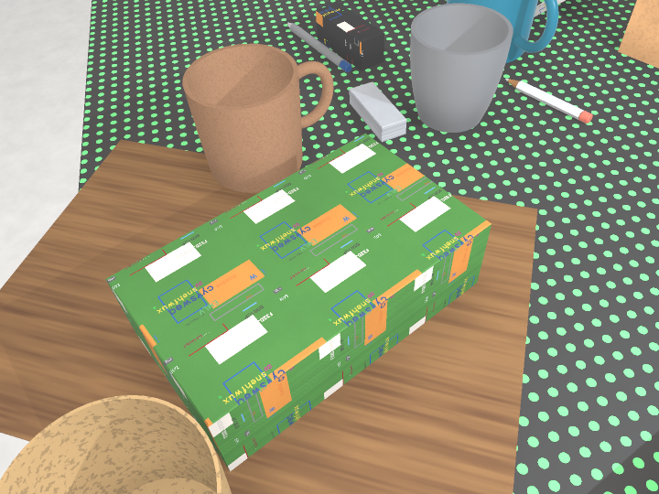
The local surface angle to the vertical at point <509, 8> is 1°.
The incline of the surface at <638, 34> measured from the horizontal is 90°.
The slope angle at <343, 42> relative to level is 90°.
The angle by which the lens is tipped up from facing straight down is 40°.
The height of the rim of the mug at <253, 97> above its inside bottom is 3in.
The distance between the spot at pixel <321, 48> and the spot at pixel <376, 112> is 5in.
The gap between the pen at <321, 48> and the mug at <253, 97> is 4in.
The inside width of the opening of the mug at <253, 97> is 3in.
